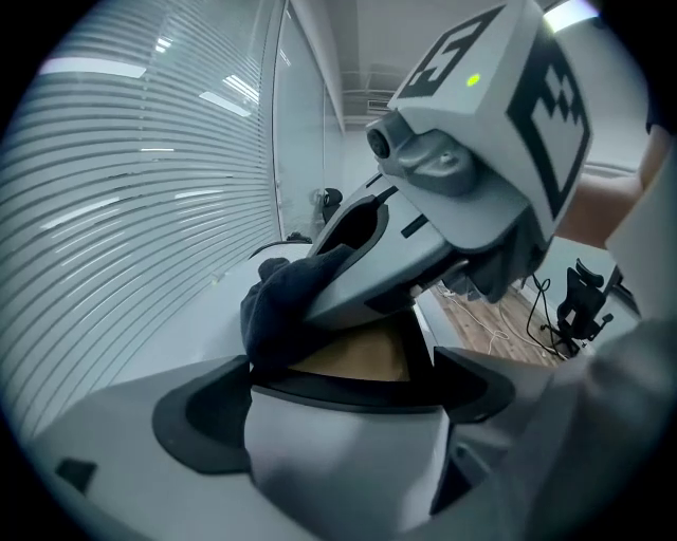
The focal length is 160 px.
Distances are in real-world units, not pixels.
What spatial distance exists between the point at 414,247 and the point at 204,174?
0.51 m

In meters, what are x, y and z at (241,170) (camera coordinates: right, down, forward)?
(-0.338, -0.343, 0.443)

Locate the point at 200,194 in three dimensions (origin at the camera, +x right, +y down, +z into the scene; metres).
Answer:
(-0.357, -0.193, 0.307)

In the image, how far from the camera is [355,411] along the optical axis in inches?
2.54

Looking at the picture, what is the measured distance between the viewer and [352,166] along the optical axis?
2.41 m

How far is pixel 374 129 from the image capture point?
0.08 meters

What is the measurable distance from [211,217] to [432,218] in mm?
506

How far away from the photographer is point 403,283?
7.8cm

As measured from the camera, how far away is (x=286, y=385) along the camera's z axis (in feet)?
0.21

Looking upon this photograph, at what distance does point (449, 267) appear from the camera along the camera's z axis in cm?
7.3

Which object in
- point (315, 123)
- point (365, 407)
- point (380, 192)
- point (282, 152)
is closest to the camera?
point (365, 407)

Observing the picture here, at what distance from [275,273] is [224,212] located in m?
0.46

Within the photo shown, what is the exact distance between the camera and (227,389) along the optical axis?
0.04 meters

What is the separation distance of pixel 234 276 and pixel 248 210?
41.1 cm

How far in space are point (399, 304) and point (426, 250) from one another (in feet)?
0.14

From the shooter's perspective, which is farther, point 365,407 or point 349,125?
point 349,125

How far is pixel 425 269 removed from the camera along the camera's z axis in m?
0.07

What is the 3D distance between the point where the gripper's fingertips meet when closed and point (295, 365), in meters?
0.05

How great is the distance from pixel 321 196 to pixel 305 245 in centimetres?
135.0

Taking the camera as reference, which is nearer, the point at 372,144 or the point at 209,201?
the point at 372,144

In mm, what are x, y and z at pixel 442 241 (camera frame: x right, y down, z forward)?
(43, -12, 61)

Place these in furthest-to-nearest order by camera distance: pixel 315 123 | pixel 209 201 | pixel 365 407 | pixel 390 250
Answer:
pixel 315 123
pixel 209 201
pixel 390 250
pixel 365 407

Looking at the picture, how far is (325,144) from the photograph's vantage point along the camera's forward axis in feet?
4.45

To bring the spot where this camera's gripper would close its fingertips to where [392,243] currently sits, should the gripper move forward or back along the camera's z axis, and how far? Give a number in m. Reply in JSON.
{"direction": "back", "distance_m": 0.028}

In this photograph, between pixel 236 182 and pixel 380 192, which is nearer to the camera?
pixel 380 192

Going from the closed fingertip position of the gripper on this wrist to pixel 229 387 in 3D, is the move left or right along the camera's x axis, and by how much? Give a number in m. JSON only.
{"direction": "left", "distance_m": 0.047}

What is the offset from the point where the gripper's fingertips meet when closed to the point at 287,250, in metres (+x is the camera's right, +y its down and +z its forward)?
(-0.118, -0.094, 0.210)
